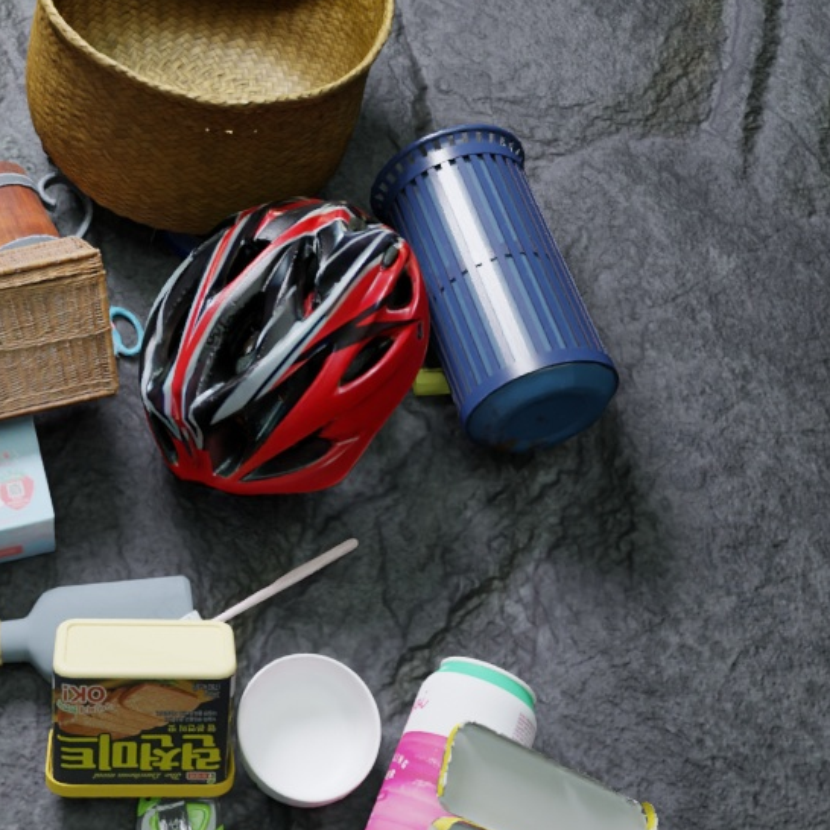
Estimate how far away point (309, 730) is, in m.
0.98
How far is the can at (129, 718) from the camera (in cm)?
97.3
